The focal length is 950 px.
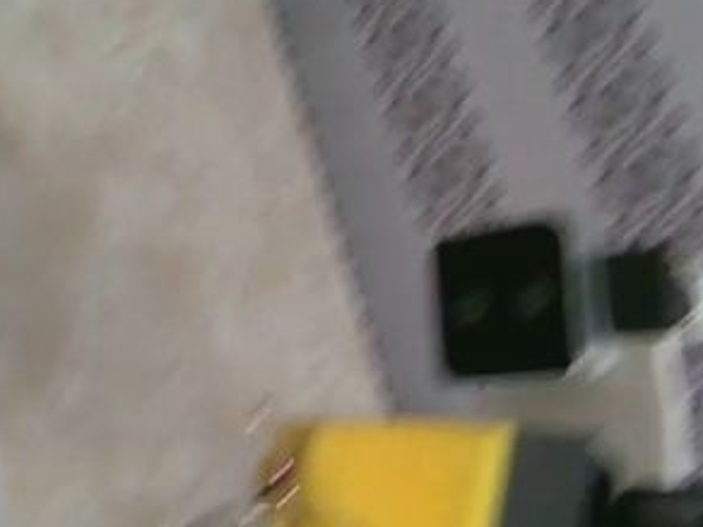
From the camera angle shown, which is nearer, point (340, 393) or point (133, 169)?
point (133, 169)

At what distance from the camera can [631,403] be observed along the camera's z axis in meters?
0.246

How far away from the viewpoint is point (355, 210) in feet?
2.649

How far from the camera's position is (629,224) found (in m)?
0.713

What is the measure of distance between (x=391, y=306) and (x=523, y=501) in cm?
60.8

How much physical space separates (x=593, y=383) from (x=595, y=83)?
52.2 centimetres

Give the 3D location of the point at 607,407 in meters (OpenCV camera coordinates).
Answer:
(0.063, 0.037, 0.247)

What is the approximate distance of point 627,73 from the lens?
0.723 m

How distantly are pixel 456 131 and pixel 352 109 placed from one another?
94 millimetres

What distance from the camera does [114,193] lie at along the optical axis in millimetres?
490

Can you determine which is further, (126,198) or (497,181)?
(497,181)

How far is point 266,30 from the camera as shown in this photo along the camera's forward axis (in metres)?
0.744

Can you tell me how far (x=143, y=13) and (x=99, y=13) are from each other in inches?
1.86

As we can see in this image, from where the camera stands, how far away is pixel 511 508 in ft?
0.574

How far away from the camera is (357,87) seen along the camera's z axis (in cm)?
81.6

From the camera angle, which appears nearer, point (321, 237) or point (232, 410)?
point (232, 410)

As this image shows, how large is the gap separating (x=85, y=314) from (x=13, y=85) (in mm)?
118

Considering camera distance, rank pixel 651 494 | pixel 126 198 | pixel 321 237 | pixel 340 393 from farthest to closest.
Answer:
pixel 321 237 → pixel 340 393 → pixel 126 198 → pixel 651 494

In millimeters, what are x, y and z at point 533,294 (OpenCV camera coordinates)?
(45, 8, 252)

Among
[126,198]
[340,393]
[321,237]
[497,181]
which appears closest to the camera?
[126,198]

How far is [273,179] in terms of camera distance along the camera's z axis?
26.03 inches

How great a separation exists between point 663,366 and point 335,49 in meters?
0.623

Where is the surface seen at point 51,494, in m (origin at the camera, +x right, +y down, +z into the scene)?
(-0.124, 0.096, 0.375)
